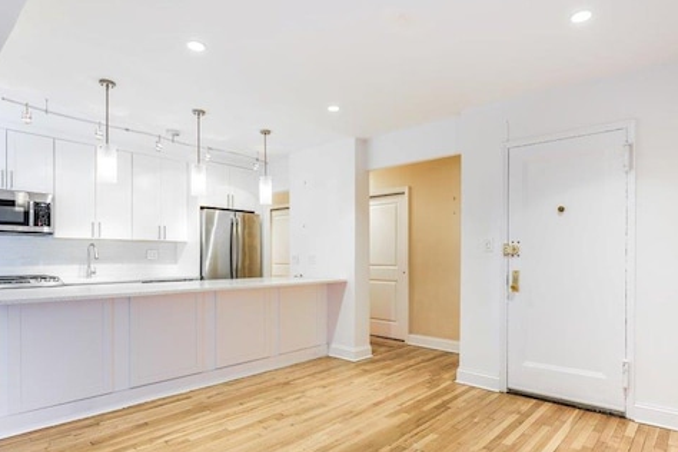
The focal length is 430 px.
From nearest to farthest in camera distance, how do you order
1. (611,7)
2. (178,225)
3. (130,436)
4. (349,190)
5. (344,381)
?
1. (611,7)
2. (130,436)
3. (344,381)
4. (349,190)
5. (178,225)

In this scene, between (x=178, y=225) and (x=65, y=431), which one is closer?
(x=65, y=431)

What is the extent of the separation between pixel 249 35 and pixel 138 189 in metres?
3.30

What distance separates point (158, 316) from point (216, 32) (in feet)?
6.99

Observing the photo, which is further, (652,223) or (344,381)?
(344,381)

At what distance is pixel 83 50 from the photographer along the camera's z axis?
2.83m

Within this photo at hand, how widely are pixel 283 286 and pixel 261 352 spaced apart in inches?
26.2

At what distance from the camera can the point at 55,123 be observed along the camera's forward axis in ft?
14.6

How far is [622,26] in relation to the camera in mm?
2380

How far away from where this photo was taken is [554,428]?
2.62 m

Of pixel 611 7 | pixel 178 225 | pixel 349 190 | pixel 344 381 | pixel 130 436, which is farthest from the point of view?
pixel 178 225

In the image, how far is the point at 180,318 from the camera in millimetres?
3520

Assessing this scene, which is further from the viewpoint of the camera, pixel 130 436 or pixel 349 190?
pixel 349 190

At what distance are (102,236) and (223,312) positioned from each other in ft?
6.84

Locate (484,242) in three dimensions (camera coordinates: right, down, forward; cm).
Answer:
(125, 15, 358)

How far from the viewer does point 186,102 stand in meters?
3.77

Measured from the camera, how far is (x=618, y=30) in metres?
2.43

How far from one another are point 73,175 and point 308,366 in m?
3.27

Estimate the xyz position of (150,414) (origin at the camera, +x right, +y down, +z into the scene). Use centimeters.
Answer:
(-133, 134, 301)

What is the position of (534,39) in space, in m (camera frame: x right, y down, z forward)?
(1.16, -1.10, 2.55)

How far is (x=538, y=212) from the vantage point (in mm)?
3265

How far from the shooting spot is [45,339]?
2854mm

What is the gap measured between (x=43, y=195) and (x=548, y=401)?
202 inches
